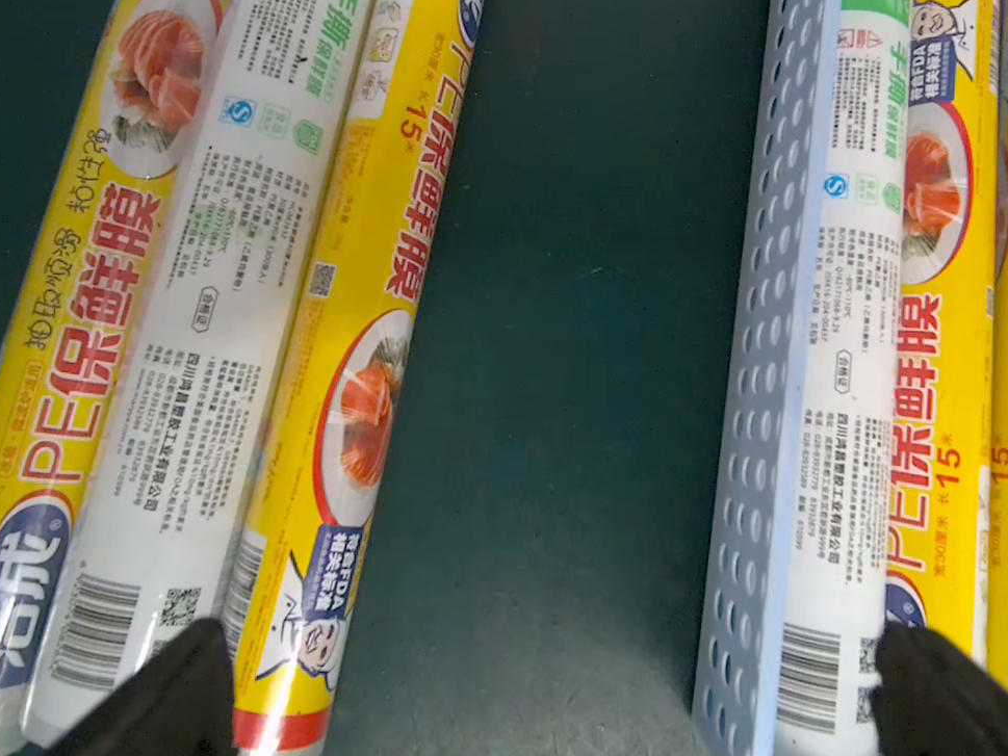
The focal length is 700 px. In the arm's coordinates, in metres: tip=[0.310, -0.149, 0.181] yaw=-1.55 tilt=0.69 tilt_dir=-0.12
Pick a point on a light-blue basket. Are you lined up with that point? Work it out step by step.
Light-blue basket: pixel (765, 315)
Spot straight below the gripper: (514, 520)
Offset right in the picture ≈ 0.081 m
Offset up in the picture ≈ 0.065 m
Picture right, in the arm's axes = (cos(yaw), sin(yaw)) = (cos(-1.55), sin(-1.55)) = (0.021, -1.000)
Picture up, in the arm's axes = (-sin(yaw), cos(yaw)) = (1.000, 0.021)
Move = offset right × picture right + offset up × picture up = 0.081 × (0.021, -1.000) + 0.065 × (1.000, 0.021) = (0.067, -0.080) m
Goal = tip + move = (0.310, -0.149) + (0.067, -0.080) = (0.377, -0.229) m
Length of the move = √(0.067² + (-0.080)²) = 0.104 m
Lined up (within 0.02 m)? 0.104 ≥ 0.02, so no
